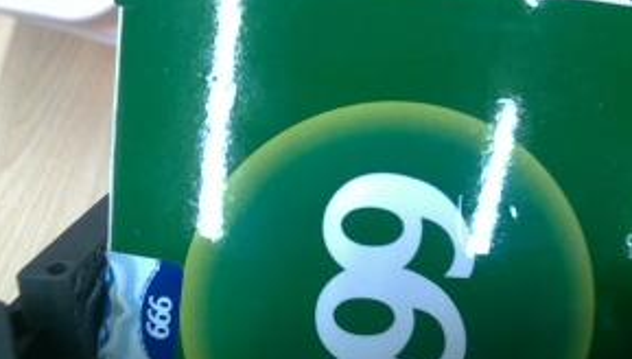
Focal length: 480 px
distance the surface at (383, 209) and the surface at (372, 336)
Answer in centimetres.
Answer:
They're about 1.9 centimetres apart.
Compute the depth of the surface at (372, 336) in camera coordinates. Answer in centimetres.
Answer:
About 7.0 centimetres from the camera.
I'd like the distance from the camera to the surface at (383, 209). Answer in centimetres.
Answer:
The surface at (383, 209) sits about 6.9 centimetres away.
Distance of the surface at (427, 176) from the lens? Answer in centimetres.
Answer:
That's 6.9 centimetres.
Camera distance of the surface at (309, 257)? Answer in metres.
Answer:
Somewhere near 0.070 metres.
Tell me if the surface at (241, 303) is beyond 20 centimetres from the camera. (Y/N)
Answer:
N.
